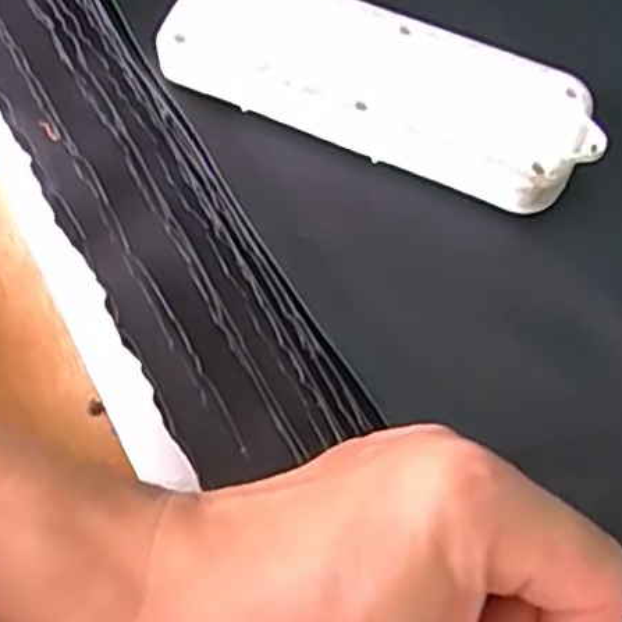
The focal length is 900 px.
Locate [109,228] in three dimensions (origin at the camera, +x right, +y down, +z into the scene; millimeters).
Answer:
(-78, -32, 349)

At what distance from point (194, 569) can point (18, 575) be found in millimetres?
38

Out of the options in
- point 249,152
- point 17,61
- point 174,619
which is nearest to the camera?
point 174,619

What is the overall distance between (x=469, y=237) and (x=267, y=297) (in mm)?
73

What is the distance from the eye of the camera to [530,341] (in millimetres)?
296

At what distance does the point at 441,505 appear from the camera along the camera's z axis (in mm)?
193

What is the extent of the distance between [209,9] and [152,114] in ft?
0.152

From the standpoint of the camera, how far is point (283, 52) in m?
0.320

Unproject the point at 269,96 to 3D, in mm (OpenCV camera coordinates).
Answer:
(-15, -77, 323)

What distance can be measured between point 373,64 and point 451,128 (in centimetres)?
3.8

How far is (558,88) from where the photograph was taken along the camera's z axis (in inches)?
12.36

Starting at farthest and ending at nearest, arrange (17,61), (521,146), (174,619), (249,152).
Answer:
(17,61), (249,152), (521,146), (174,619)

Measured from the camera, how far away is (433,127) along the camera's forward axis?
30.5 centimetres

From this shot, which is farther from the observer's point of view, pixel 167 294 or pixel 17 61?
pixel 17 61

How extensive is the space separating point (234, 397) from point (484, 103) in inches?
5.26

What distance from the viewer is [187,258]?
33.7cm

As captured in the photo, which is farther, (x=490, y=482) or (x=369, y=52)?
(x=369, y=52)

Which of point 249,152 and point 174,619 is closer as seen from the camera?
point 174,619

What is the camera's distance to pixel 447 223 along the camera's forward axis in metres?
0.312

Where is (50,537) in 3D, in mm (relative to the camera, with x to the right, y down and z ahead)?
(-56, 48, 198)

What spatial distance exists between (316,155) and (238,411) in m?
0.097

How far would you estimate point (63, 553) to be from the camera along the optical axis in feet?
0.644

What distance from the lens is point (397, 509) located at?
195 mm
